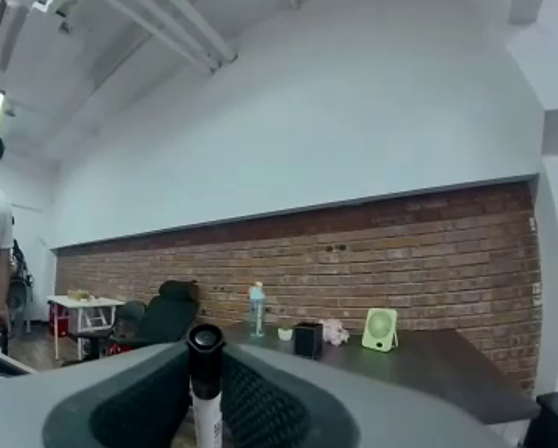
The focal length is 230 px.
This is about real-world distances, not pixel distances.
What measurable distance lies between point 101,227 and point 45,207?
93.85 inches

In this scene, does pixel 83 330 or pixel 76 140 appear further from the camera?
pixel 76 140

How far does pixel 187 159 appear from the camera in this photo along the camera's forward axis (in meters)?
1.767

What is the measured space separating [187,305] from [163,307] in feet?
0.763

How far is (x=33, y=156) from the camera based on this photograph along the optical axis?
9.199 feet

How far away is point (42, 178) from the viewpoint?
2956 mm

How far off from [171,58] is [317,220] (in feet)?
7.095

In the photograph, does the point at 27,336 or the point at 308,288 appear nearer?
the point at 308,288

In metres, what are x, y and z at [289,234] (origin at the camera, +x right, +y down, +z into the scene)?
(0.069, 0.062, 1.487)

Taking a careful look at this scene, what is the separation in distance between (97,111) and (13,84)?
3.923 ft

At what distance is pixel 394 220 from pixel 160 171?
5.949 ft

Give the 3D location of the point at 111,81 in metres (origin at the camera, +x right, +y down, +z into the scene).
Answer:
(-1.817, -1.705, 2.011)

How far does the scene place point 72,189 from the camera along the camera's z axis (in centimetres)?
277.6

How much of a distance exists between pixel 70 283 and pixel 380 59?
174.40 inches

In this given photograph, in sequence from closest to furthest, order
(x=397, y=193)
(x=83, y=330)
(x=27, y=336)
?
(x=397, y=193) < (x=83, y=330) < (x=27, y=336)

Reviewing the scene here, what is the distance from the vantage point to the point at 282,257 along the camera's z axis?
147.7 cm

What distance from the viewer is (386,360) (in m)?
0.782

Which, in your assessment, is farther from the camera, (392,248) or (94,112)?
(94,112)

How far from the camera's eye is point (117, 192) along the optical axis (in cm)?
213.8

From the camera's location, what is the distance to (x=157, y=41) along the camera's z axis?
1.727m

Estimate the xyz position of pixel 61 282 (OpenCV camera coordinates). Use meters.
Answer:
(-3.565, 0.993, 2.760)

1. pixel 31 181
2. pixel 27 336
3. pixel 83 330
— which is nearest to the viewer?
pixel 83 330

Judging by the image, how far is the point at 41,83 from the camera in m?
1.651
